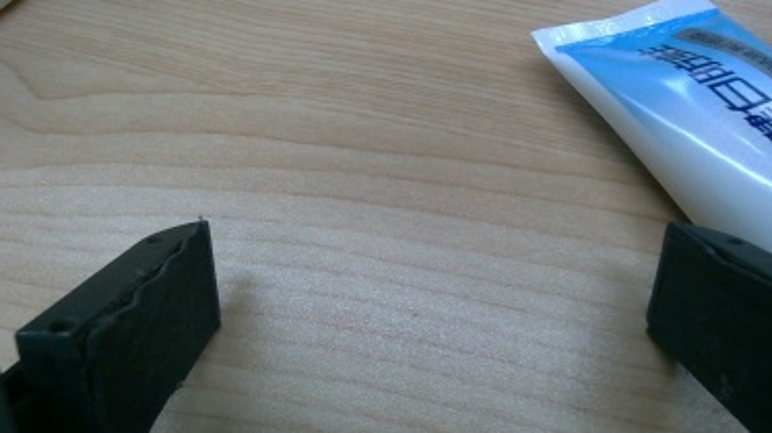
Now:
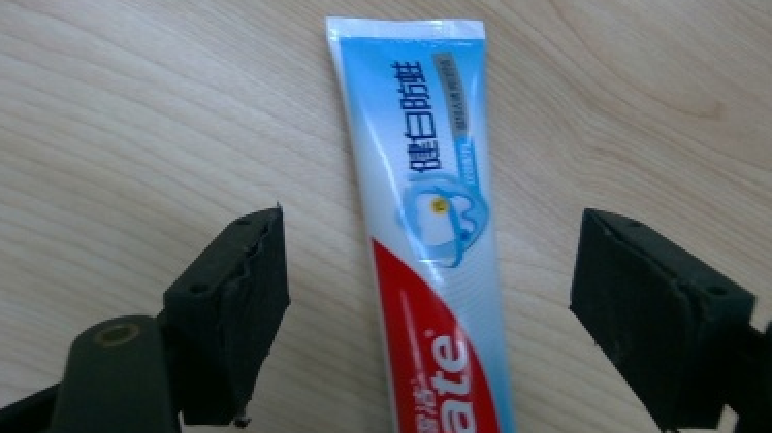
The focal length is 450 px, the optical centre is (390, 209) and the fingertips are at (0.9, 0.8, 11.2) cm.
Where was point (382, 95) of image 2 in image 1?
[658, 77]
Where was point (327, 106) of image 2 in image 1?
[565, 136]
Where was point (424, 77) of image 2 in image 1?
[690, 52]
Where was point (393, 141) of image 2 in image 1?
[718, 120]
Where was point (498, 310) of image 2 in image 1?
out of view
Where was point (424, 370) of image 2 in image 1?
out of view
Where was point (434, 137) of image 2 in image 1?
[769, 100]
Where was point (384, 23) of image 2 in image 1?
[598, 22]
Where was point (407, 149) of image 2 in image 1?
[748, 123]
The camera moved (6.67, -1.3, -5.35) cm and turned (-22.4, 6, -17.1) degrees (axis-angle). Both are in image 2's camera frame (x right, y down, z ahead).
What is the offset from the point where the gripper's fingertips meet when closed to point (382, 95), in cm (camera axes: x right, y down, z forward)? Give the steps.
Match in image 1: (658, 77)
Lens distortion: small
Corrected for the turn = (658, 77) rotated by (22.4, -6, 17.1) degrees = (694, -34)
Parallax in x = 694 - 382 = 312 px
Pixels from centre = 694 - 390 = 304 px
Depth = (focal length * move right - pixels from centre * move ahead) / parallax = (450 * 6.67 - 304 * (-5.35)) / 312 = (3001.5 - (-1626.4)) / 312 = 4627.9 / 312 = 14.8 cm
Right of the camera = (x - centre x) * depth / focal length = (382 - 390) * 14.8 / 450 = -0.3 cm
Down from the camera = (y - centre y) * depth / focal length = (95 - 209) * 14.8 / 450 = -3.7 cm
Offset = (right, down, depth) - fingertips = (-0.3, -3.7, 14.8) - (0.9, 0.8, 11.2) = (-1.2, -4.5, 3.6) cm
If I closed now, would that point be between the fingertips? no
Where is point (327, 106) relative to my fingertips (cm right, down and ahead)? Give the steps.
Match in image 1: (565, 136)
Lens distortion: small
Corrected for the turn = (565, 136) rotated by (22.4, -6, 17.1) degrees = (573, 0)
Parallax in x = 573 - 327 = 246 px
Pixels from centre = 573 - 390 = 183 px
Depth = (focal length * move right - pixels from centre * move ahead) / parallax = (450 * 6.67 - 183 * (-5.35)) / 246 = (3001.5 - (-979.05)) / 246 = 3980.55 / 246 = 16.2 cm
Right of the camera = (x - centre x) * depth / focal length = (327 - 390) * 16.2 / 450 = -2.3 cm
Down from the camera = (y - centre y) * depth / focal length = (106 - 209) * 16.2 / 450 = -3.7 cm
Offset = (right, down, depth) - fingertips = (-2.3, -3.7, 16.2) - (0.9, 0.8, 11.2) = (-3.2, -4.5, 5.0) cm
If I closed now, would that point be between the fingertips? no
